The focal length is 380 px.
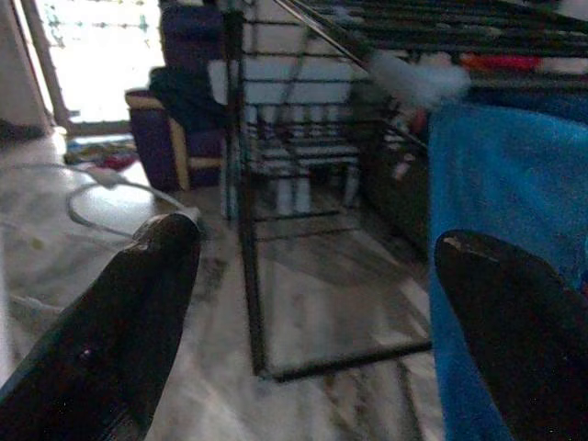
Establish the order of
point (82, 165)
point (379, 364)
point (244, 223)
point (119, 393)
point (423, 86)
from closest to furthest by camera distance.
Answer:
1. point (119, 393)
2. point (423, 86)
3. point (244, 223)
4. point (379, 364)
5. point (82, 165)

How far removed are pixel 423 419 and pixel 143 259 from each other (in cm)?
97.4

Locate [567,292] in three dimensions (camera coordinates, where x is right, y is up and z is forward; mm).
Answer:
(50, -13, 68)

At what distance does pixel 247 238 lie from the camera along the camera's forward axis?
801 millimetres

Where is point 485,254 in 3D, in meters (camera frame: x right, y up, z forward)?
(0.041, -0.007, 0.081)

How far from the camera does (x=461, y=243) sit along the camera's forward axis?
9.0cm

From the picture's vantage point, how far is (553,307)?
6.6 cm

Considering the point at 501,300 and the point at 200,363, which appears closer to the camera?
the point at 501,300

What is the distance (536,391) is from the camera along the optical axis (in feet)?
0.22

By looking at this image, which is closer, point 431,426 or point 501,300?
point 501,300

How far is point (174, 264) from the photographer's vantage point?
3.13 inches

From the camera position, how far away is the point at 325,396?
0.90 meters

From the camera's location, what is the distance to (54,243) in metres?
0.96

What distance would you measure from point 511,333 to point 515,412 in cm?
1.6

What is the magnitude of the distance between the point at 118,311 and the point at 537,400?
75 millimetres

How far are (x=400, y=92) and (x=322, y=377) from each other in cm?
84.2

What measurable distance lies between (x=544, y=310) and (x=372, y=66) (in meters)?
0.25

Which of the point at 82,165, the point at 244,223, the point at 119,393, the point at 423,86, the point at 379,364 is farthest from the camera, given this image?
the point at 82,165

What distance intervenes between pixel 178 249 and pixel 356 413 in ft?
3.02

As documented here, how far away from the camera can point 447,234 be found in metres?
0.10

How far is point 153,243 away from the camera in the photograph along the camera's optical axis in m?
0.08

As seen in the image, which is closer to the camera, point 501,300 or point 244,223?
point 501,300

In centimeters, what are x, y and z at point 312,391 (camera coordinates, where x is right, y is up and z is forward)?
(4.0, -42.2, 91.1)
